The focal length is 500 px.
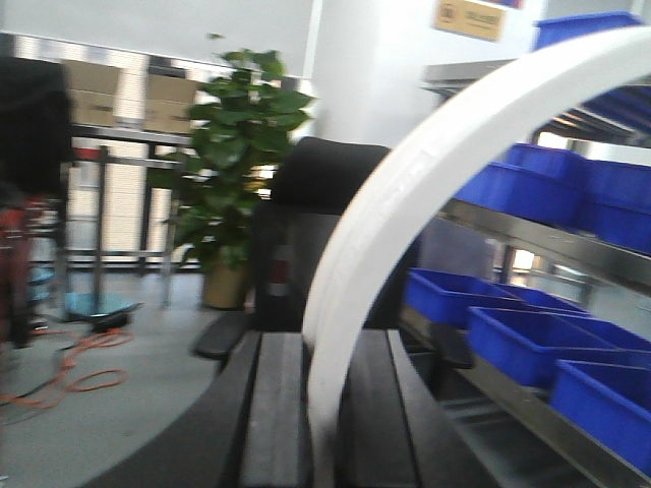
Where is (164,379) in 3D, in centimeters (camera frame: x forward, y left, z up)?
(218.4, 64.5, -68.4)

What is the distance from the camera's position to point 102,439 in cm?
177.3

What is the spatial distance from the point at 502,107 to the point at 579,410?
1.37 metres

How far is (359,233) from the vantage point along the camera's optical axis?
0.09 meters

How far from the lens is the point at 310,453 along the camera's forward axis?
0.08 meters

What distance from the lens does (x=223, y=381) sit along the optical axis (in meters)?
0.09

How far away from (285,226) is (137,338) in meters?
1.50

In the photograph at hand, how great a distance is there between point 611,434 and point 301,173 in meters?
0.99

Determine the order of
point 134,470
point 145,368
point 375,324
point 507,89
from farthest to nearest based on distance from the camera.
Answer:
point 145,368 > point 375,324 > point 507,89 > point 134,470

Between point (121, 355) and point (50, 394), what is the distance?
37.9cm

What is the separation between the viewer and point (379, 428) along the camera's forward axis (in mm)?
75

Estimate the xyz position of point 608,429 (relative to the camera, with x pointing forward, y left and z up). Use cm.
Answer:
(113.8, -66.6, -46.9)

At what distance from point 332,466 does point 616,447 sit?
1321 mm

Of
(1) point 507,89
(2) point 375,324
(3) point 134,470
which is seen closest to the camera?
(3) point 134,470

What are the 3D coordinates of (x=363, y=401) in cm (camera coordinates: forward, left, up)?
(8.2, -0.8, -2.9)

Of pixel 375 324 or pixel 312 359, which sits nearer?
pixel 312 359

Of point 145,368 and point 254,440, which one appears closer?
point 254,440

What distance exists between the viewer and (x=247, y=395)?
8.3cm

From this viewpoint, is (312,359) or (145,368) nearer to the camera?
(312,359)

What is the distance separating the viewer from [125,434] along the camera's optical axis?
1.81 m

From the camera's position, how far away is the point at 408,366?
92 millimetres

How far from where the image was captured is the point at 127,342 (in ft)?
8.11

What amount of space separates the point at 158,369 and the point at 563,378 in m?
1.66
